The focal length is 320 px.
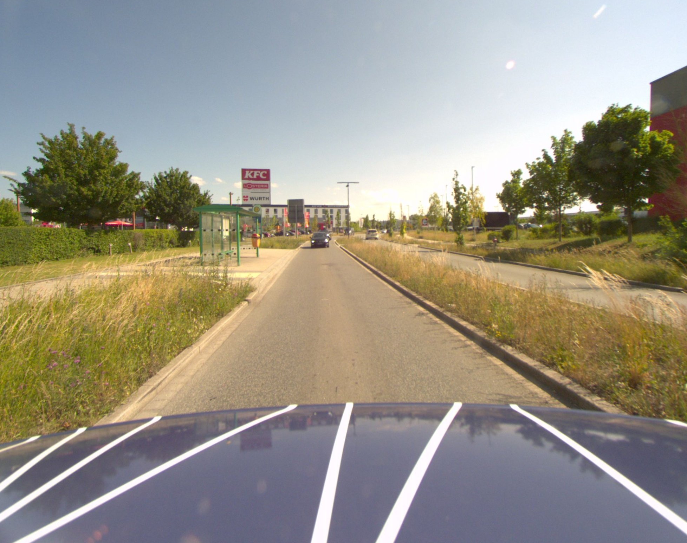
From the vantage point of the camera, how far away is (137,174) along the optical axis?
17.2m

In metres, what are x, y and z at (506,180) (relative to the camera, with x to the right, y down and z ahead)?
(14.82, -8.19, 27.95)

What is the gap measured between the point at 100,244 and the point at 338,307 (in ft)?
50.5

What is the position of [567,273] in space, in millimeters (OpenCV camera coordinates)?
(8544, 76, 12001)

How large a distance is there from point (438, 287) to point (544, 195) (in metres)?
22.5

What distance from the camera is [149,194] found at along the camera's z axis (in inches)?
941

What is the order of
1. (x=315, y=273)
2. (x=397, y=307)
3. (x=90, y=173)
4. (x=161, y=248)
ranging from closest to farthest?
(x=397, y=307)
(x=315, y=273)
(x=90, y=173)
(x=161, y=248)

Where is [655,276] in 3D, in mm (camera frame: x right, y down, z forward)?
(9127, 128, 9184)

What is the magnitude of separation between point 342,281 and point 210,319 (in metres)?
5.86

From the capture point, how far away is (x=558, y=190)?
23077mm

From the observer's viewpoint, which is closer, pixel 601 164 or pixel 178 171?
pixel 601 164

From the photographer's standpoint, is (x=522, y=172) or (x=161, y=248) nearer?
(x=161, y=248)

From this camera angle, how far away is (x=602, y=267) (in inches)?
430

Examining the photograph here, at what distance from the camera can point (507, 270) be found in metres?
13.7

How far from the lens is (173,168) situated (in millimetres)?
25899

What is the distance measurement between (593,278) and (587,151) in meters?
11.3

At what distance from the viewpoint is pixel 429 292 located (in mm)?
6836

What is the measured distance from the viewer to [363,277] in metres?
11.8

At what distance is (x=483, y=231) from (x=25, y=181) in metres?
46.2

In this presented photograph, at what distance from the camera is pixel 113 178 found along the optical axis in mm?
16486

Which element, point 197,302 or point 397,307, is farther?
point 397,307

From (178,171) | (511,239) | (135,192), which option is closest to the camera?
(135,192)

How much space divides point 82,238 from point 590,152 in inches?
1077
